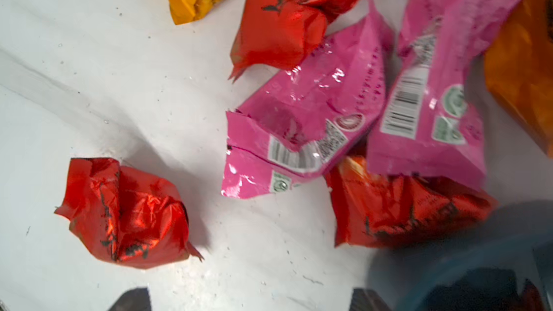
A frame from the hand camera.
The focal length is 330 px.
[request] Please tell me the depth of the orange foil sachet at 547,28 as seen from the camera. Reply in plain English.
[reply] 6.8 in, roughly.
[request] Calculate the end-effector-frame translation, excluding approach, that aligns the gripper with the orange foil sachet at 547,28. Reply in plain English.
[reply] Shift 6.0 in to the right and 2.0 in up.
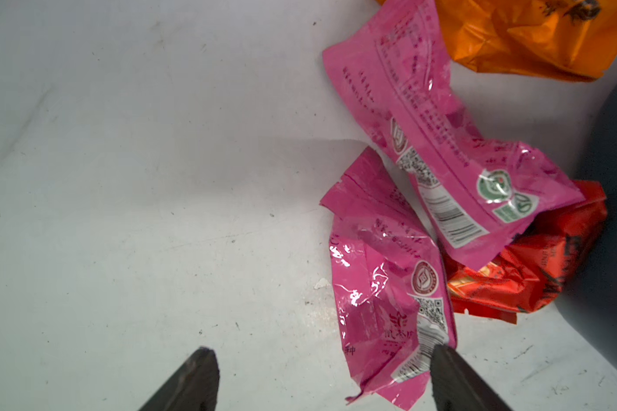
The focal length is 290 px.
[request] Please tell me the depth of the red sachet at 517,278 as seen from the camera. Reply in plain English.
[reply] 5.1 in, roughly.
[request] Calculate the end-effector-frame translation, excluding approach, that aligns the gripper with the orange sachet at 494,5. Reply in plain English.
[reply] Shift 2.9 in to the right and 3.8 in up.
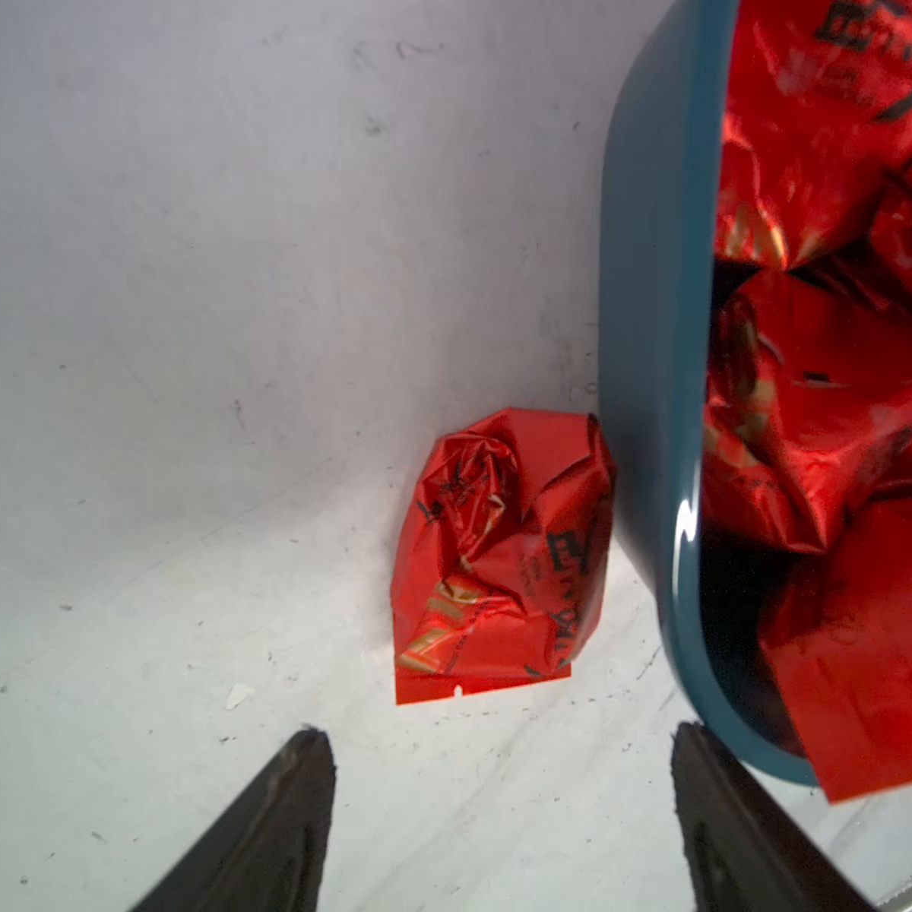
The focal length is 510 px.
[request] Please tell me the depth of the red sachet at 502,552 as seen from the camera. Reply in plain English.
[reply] 4.3 in, roughly.
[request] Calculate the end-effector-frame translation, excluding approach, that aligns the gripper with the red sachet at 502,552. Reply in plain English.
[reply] Shift 0.2 in to the right and 0.8 in up.
